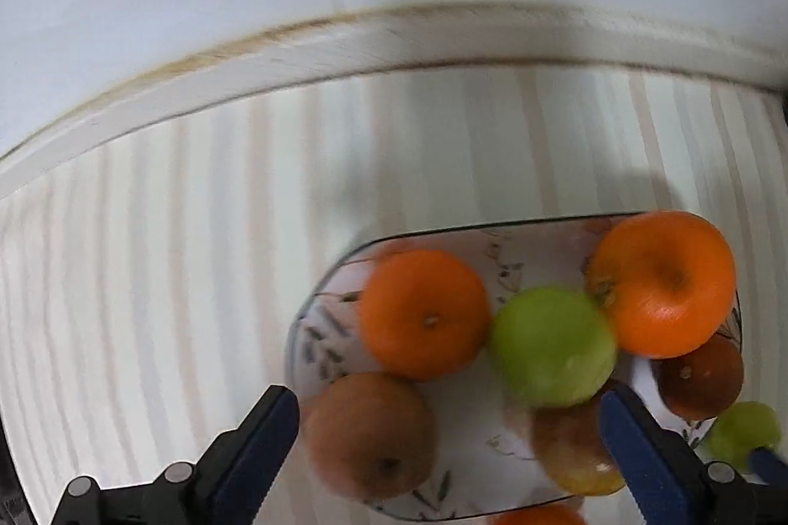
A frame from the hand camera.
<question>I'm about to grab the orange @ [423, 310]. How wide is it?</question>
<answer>About 6.0 cm.</answer>
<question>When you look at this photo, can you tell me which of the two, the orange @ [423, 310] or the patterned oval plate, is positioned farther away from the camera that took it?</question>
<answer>The patterned oval plate.</answer>
